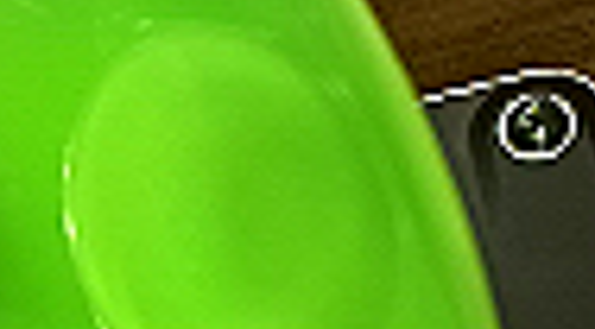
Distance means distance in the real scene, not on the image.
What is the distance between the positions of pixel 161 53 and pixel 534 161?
344 mm

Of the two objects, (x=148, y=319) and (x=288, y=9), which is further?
(x=148, y=319)

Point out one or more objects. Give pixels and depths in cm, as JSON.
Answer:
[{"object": "lime green bowl", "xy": [167, 237], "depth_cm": 17.6}]

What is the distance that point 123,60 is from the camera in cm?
17.7

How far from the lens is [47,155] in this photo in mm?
184

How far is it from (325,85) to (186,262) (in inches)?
2.80

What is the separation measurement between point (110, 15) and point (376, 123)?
0.106 metres

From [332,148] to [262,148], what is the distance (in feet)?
0.070

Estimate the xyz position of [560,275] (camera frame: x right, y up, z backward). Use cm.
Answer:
(18.7, -7.9, -40.0)

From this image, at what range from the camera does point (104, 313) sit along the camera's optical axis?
0.600 ft

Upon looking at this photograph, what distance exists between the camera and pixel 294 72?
152 mm

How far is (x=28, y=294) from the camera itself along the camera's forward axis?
0.594 feet

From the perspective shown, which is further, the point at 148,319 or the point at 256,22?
the point at 148,319

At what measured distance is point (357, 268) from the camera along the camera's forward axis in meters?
0.154

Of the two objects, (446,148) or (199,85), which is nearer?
(199,85)

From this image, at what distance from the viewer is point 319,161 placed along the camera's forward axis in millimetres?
157

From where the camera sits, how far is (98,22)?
170 millimetres

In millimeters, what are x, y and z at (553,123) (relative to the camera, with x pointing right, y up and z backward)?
(196, 31, -439)
